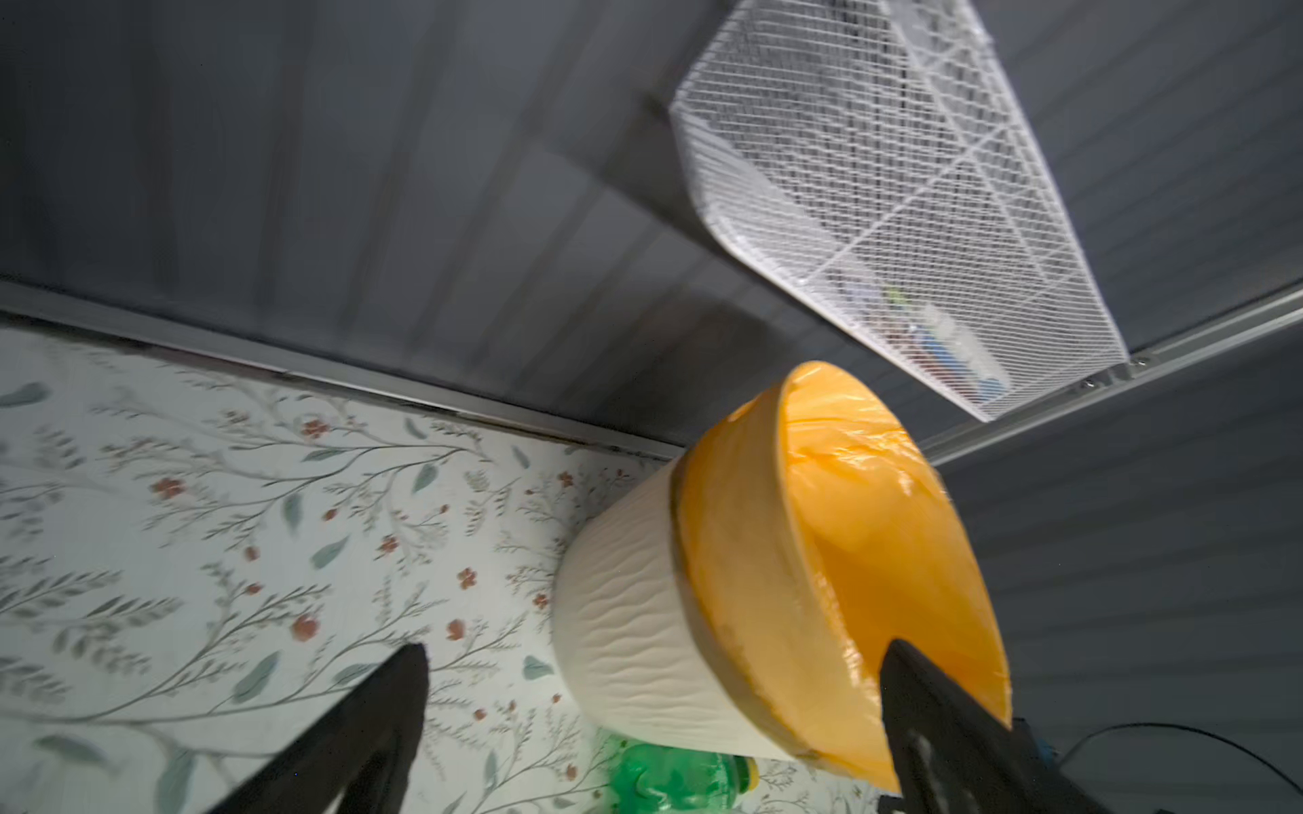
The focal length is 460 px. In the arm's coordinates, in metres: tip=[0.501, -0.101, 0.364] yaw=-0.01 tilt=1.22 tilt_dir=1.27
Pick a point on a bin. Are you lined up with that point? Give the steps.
Bin: pixel (628, 635)
Where the gripper would land if lowered vertically: (339, 752)
Error right in the image: about 0.148 m
Error up in the image: about 0.064 m
Image right, in the arm's axes = (cos(yaw), sin(yaw)) = (cos(-0.01), sin(-0.01)) = (1.000, -0.010)
Image up, in the arm's axes = (-sin(yaw), cos(yaw)) = (0.010, 1.000)
Move = error right * image right + error up * image up = 0.148 * (1.000, -0.010) + 0.064 * (0.010, 1.000) = (0.149, 0.063) m
Target = tip + move = (0.501, -0.101) + (0.149, 0.063) = (0.650, -0.038) m
Length of the move = sqrt(0.149^2 + 0.063^2) = 0.162 m
Lined up (within 0.02 m)? 0.162 >= 0.02, so no
